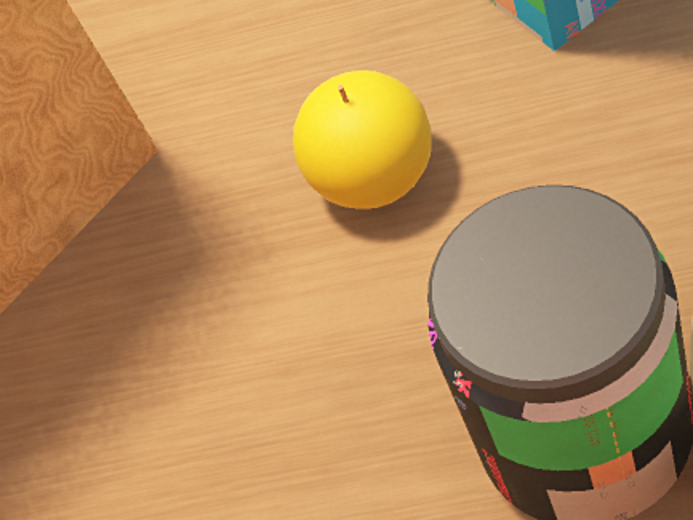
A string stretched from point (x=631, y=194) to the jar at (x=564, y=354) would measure 189 millimetres.
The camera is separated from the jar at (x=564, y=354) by 486 millimetres.
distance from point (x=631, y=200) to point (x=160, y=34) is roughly 276 millimetres
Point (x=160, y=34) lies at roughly 784 millimetres from the camera.
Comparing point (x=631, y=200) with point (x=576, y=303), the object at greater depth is point (x=631, y=200).
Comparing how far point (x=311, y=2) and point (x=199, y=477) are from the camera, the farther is point (x=311, y=2).
